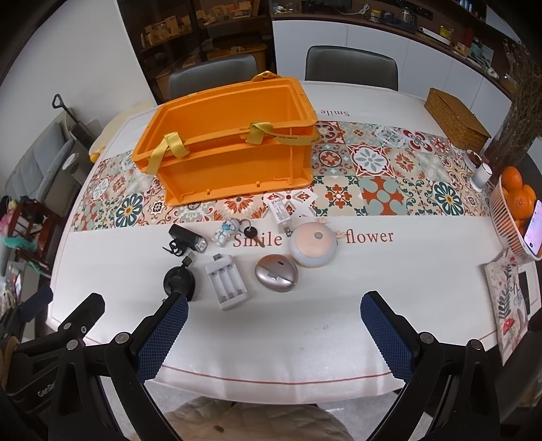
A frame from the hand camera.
Say the depth of the pink round lamp at (314, 244). Use centimeters.
Answer: 29.4
If you measured from the camera, would the silver oval case at (276, 273) or the small figure keychain at (226, 232) be closer?
Answer: silver oval case
distance from camera to the empty orange crate at (230, 149), in centimeters?
Answer: 27.8
What is the Euclidean distance between the white plug adapter at (281, 212) and the silver oval case at (276, 273), in centimeters?
Answer: 9.4
